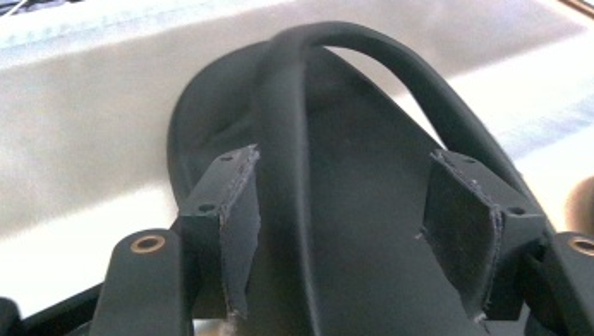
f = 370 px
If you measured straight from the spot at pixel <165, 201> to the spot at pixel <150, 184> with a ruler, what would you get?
Approx. 1.5 cm.
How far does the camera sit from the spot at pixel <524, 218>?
Approx. 6.9 cm.
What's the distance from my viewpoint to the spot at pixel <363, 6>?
Approx. 29.7 cm.
